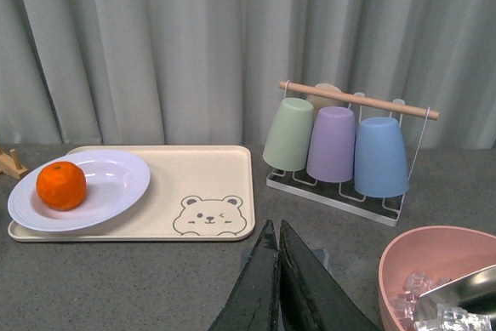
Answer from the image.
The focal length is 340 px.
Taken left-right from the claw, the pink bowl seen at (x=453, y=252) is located 24.6 centimeters right.
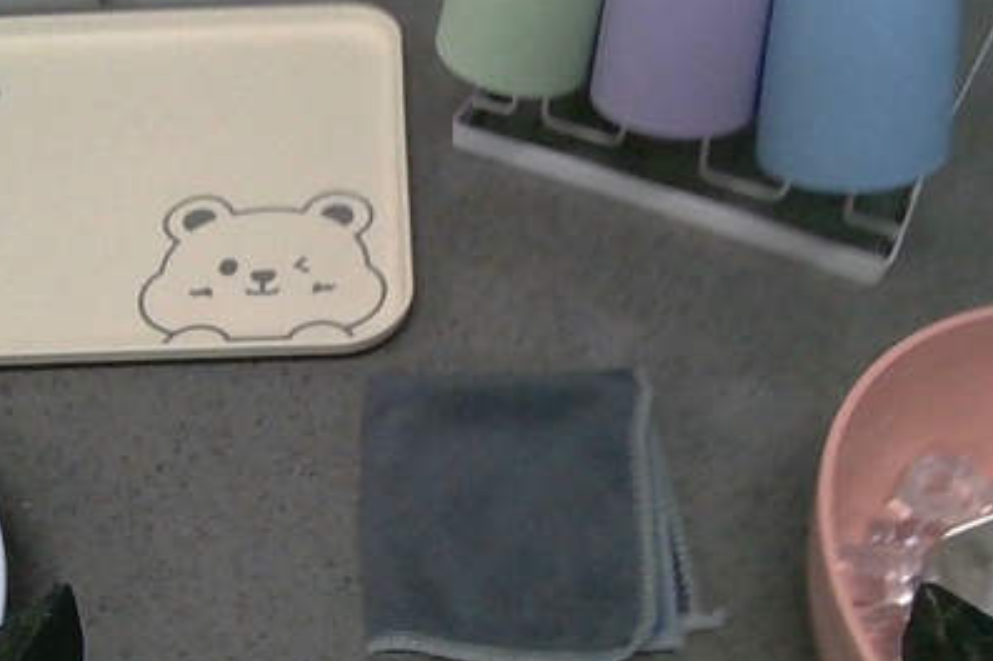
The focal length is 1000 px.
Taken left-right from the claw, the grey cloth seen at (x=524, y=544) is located 4.0 centimeters right.
